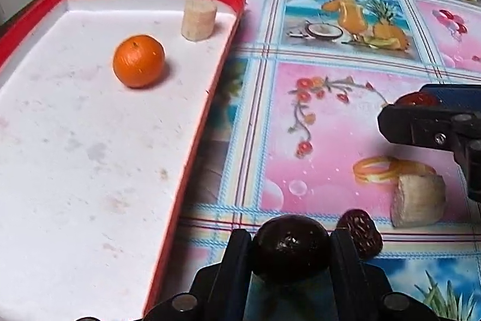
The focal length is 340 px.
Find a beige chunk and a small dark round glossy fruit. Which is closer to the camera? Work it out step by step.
Beige chunk: at (419, 196), depth ≈ 15.8 cm
Small dark round glossy fruit: at (292, 245), depth ≈ 11.1 cm
Compare the depths: 11.1 < 15.8
Closer: small dark round glossy fruit
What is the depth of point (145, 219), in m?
0.161
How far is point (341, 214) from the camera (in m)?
0.177
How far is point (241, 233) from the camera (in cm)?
11.6
